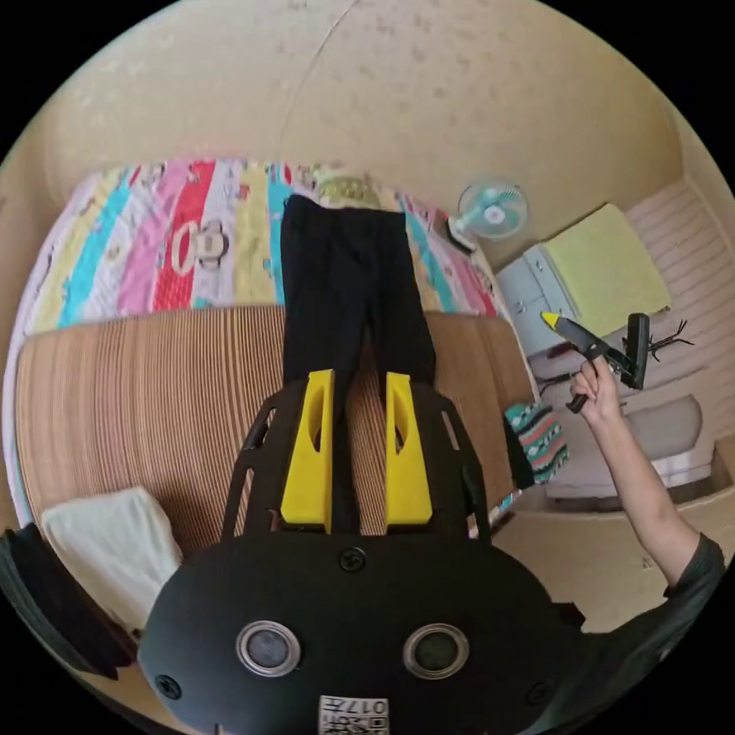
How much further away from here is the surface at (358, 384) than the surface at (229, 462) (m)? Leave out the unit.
0.172
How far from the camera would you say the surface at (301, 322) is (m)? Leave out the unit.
0.470
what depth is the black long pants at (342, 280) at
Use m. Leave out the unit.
0.531
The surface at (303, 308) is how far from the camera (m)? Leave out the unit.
0.480
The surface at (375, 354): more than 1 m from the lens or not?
No
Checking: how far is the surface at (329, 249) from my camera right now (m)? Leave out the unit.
0.541
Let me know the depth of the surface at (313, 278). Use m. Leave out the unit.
0.510
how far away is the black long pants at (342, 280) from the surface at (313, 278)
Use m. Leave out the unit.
0.068
